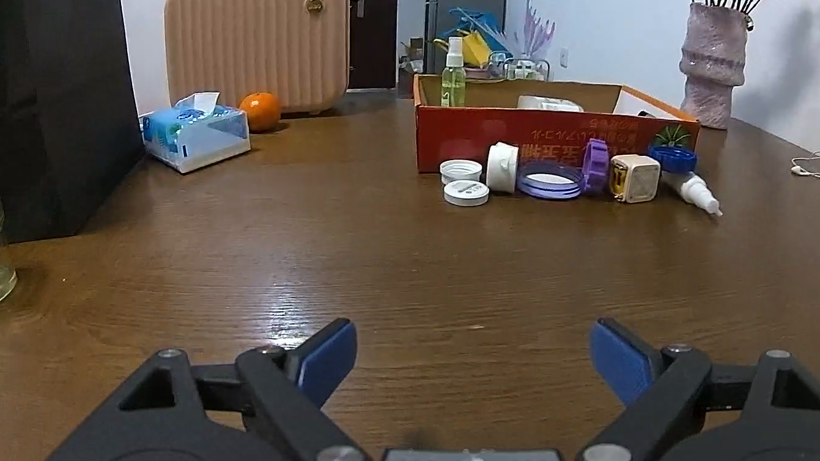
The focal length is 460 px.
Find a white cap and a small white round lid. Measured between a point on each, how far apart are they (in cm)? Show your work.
White cap: at (455, 45), depth ≈ 57.9 cm
Small white round lid: at (462, 192), depth ≈ 40.5 cm
Difference in the image plane ≈ 20.5 cm
Depth difference = 57.9 - 40.5 = 17.4 cm
Total distance = √(difference in the image plane² + depth difference²) = √(20.5² + 17.4²) = 26.9 cm
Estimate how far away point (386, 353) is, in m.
0.228
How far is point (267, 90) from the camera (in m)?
0.635
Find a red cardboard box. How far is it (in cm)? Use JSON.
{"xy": [625, 117], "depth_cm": 46.4}
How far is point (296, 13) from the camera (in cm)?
59.8
